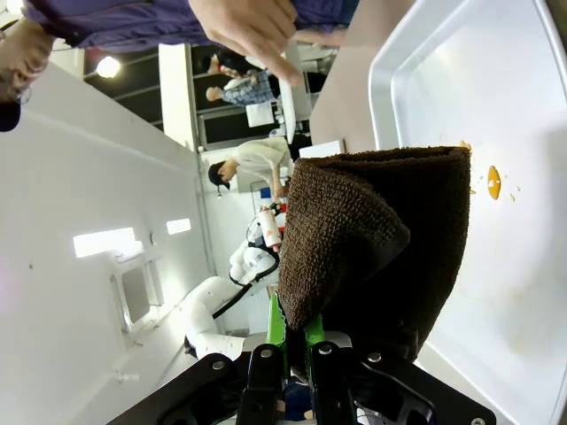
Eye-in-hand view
From the viewpoint of this photo, point 100,300 is 2.4 m away.
Ranking point 20,255 and point 198,336 by depth, the farther comes out as point 20,255.
The camera sees point 263,254 at a depth of 1.2 m.
Of point 156,73 and point 421,74, the shallower in depth is point 421,74.
Point 191,64 lies at roughly 6.5 m from the camera.
